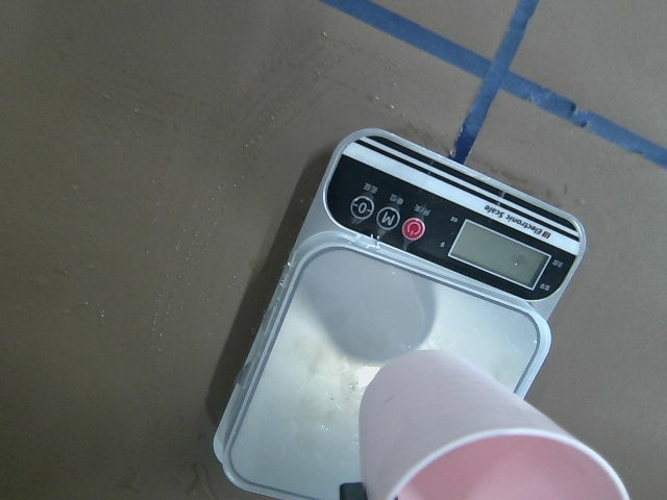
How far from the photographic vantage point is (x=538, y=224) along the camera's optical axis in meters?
0.256

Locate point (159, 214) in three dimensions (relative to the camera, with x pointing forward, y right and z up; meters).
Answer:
(0.253, -0.091, 0.020)

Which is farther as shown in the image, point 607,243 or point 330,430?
point 607,243

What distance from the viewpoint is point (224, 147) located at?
24.7cm

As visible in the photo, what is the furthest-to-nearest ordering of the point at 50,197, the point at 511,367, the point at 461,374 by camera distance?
the point at 511,367, the point at 50,197, the point at 461,374

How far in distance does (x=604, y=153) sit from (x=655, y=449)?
21.5 cm

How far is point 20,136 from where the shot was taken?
236mm

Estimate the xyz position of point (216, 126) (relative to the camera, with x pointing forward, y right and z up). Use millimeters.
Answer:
(244, -59, 64)

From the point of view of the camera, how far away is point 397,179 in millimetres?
242

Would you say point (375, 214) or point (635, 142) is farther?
point (635, 142)

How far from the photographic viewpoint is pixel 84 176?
0.244 metres

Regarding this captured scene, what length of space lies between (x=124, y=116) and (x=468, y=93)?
17.4 centimetres

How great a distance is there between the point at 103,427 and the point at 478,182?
25.3 cm

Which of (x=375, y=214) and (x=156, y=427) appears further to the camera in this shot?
(x=156, y=427)

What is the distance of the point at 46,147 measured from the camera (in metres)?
0.238

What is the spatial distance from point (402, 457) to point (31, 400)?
0.230 meters

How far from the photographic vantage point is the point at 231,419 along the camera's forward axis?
26.0cm

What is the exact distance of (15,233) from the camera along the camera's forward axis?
248mm

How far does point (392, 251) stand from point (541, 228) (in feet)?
0.265

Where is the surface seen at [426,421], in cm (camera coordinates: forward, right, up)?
(16.0, 3.1, -5.6)

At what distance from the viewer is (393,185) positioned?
242 mm

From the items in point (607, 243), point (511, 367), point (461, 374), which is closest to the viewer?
point (461, 374)

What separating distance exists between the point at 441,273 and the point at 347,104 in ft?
0.327
